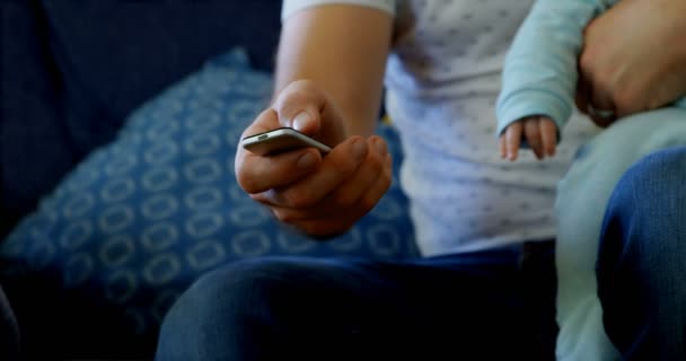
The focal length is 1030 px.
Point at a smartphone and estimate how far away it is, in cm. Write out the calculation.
Pixel: (281, 142)
Opposite edges: (242, 142), (330, 147)
Size in pixels = √((330 - 242)² + (147 - 142)²) = 88 px
True size ≈ 7.5 cm
Distance = focal length × true size / size in pixels = 1030 × 7.5 / 88 = 87.8 cm
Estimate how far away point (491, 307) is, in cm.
118.1
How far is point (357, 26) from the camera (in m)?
1.22
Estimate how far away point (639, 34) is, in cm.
107.1
